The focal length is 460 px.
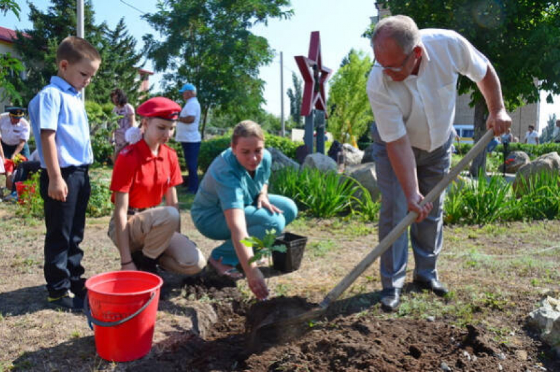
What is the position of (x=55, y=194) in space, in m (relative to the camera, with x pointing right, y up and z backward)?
(-1.33, -0.05, -2.70)

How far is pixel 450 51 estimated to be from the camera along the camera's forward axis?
107 inches

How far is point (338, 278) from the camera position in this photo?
3574 mm

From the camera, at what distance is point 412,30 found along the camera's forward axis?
230 cm

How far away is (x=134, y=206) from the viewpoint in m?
3.23

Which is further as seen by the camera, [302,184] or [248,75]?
[248,75]

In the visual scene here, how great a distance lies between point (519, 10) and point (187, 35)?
12.8 meters

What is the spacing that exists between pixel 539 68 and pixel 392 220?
9398 millimetres

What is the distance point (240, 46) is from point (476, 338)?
18.0 metres

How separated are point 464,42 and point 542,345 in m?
1.77

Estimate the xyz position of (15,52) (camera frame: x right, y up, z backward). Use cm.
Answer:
(-1424, 718, -2450)

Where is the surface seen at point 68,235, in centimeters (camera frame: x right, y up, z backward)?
(-134, -32, -288)

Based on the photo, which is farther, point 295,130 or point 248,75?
point 295,130

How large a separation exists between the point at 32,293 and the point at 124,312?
140 centimetres

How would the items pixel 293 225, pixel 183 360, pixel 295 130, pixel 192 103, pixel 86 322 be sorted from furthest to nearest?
pixel 295 130
pixel 192 103
pixel 293 225
pixel 86 322
pixel 183 360

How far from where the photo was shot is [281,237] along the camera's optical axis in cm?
384

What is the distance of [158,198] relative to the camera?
3.35 m

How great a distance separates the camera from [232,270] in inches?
140

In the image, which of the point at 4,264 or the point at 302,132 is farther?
the point at 302,132

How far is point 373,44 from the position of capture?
2379mm

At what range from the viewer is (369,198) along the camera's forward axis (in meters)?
5.92

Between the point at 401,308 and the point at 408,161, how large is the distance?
95cm

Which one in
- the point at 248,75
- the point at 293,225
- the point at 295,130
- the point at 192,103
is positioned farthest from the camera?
the point at 295,130
